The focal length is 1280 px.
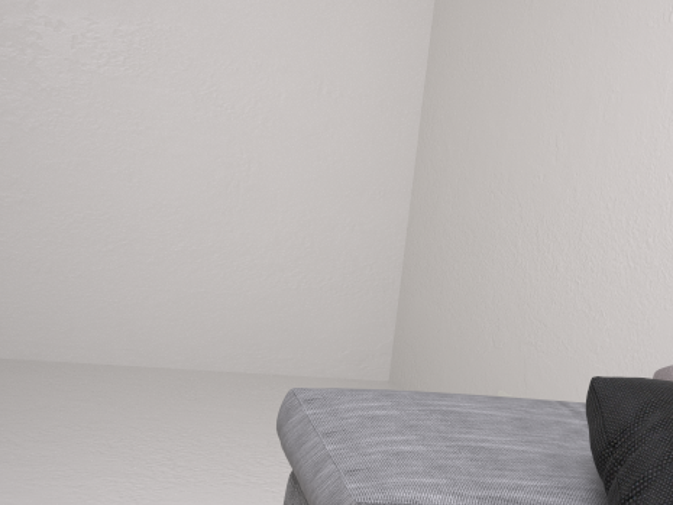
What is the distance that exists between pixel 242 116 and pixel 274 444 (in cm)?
165

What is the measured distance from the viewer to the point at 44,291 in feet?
16.5

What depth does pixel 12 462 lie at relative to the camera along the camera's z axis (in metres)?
3.44

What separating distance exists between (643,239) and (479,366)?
1193 mm

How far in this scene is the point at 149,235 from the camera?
5092 mm

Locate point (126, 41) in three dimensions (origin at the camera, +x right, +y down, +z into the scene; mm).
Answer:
(-788, -805, 5008)

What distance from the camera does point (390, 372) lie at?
5363 mm

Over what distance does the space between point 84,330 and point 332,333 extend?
3.13 ft

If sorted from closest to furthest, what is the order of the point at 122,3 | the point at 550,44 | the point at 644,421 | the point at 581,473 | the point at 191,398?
the point at 644,421, the point at 581,473, the point at 550,44, the point at 191,398, the point at 122,3

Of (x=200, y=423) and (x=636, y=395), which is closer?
(x=636, y=395)

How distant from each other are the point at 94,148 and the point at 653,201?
247 centimetres

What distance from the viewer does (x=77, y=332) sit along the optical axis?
16.6 feet

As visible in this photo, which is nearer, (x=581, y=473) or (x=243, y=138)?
(x=581, y=473)

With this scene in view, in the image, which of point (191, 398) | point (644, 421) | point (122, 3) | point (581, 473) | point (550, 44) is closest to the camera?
point (644, 421)

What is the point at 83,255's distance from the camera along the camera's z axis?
5.04 m

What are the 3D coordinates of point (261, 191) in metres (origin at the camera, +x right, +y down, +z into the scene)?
(-0.29, -0.24, 5.18)

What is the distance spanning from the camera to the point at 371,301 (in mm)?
5322

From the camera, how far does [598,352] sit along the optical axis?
3.50m

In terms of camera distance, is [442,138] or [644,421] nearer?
[644,421]

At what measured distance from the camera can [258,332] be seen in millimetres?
5224

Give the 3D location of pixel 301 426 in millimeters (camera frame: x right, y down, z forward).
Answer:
(-46, 240, 1815)

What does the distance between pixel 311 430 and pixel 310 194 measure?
11.4 feet

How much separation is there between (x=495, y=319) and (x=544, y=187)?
0.53 metres
